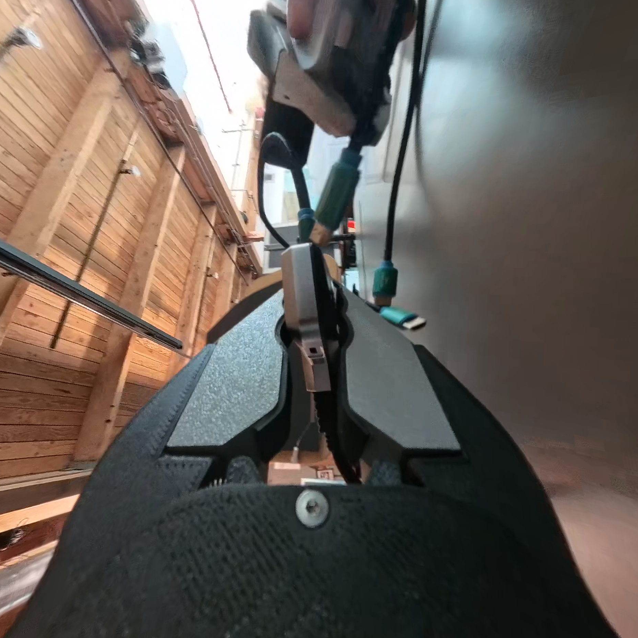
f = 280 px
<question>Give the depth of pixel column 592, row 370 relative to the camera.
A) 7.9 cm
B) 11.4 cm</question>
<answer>A</answer>
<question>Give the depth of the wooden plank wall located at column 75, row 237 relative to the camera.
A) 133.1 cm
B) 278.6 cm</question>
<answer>B</answer>
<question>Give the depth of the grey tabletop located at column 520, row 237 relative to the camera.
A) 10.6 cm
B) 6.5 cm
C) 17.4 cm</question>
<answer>A</answer>
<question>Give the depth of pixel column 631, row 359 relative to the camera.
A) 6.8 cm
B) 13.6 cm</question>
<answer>A</answer>
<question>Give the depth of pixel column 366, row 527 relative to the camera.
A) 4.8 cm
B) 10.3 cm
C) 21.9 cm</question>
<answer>A</answer>
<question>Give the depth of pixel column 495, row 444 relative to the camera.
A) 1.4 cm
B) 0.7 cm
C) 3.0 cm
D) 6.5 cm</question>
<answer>D</answer>
